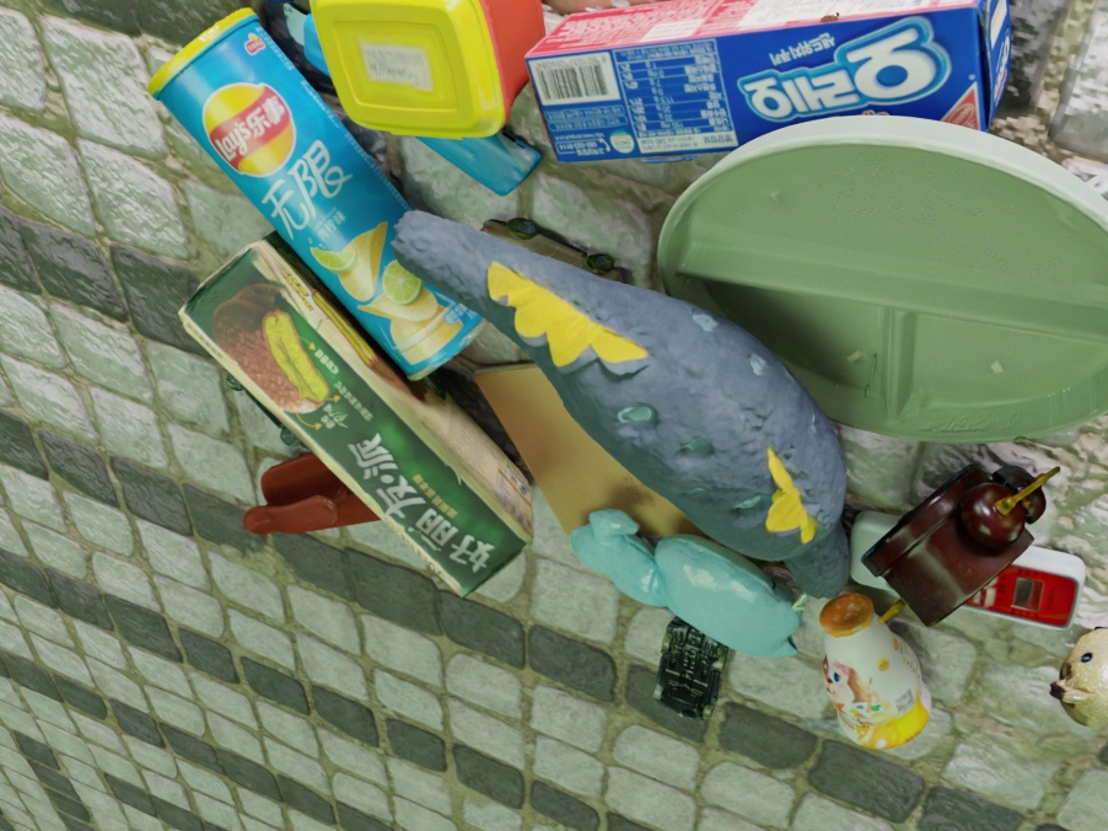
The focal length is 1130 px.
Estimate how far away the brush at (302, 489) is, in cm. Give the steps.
Opposite edges: (244, 527), (369, 508)
Real span across the line of sight ≈ 9.3 cm
Span in the image = √((369 − 244)² + (527 − 508)²) = 126 px
Distance from the camera = focal length × real span / span in the image = 1130 × 9.3 / 126 = 83.4 cm
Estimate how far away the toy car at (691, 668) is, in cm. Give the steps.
Opposite edges: (700, 632), (679, 714)
Real span across the line of sight ≈ 6.3 cm
Span in the image = √((700 − 679)² + (714 − 632)²) = 85 px
Distance from the camera = focal length × real span / span in the image = 1130 × 6.3 / 85 = 83.8 cm
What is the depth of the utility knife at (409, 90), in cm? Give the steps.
Opposite edges: (304, 29), (545, 29)
Real span across the line of sight ≈ 12.9 cm
Span in the image = 545 − 304 = 241 px
Distance from the camera = focal length × real span / span in the image = 1130 × 12.9 / 241 = 60.5 cm
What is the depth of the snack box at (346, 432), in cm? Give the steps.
Opposite edges: (187, 299), (485, 582)
Real span across the line of sight ≈ 25.6 cm
Span in the image = √((485 − 187)² + (582 − 299)²) = 411 px
Distance from the camera = focal length × real span / span in the image = 1130 × 25.6 / 411 = 70.4 cm
